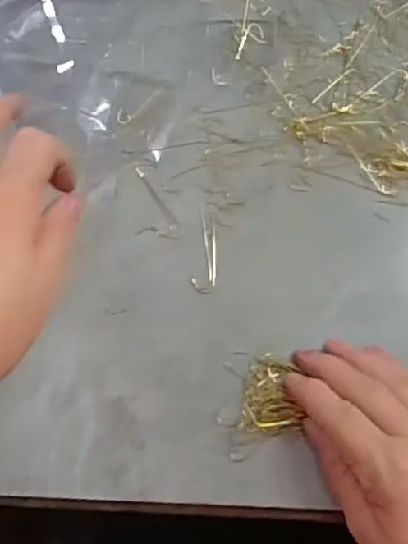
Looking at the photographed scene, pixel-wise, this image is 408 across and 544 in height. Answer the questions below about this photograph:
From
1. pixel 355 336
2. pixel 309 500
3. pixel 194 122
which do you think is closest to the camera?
pixel 309 500

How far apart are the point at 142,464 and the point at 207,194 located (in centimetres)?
17.6

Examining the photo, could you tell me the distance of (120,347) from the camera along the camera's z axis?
1.299 ft

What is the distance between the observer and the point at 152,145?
17.83 inches

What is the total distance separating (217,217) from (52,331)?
128 mm

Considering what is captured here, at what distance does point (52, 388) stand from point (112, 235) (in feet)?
0.338

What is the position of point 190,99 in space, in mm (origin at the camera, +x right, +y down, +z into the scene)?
(-10, -128, 464)

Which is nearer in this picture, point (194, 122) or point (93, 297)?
point (93, 297)

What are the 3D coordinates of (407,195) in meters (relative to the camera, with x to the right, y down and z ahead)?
(0.136, -0.051, 0.421)

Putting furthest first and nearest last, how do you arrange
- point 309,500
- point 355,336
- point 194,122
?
point 194,122
point 355,336
point 309,500

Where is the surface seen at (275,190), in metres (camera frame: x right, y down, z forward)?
(0.049, -0.055, 0.430)

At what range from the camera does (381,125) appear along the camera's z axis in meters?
0.438

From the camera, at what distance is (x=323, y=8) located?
0.496 m

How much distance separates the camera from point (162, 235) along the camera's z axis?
0.421 meters

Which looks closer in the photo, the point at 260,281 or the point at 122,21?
the point at 260,281

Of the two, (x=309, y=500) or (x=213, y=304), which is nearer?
(x=309, y=500)

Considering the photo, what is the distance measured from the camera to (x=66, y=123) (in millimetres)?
455

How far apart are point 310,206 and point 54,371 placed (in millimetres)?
193

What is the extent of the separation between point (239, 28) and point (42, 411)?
12.51 inches

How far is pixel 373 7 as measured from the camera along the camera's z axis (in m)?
0.491

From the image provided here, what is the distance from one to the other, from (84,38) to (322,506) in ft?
1.197

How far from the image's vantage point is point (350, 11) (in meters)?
0.491

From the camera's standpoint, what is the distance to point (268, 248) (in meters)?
0.413
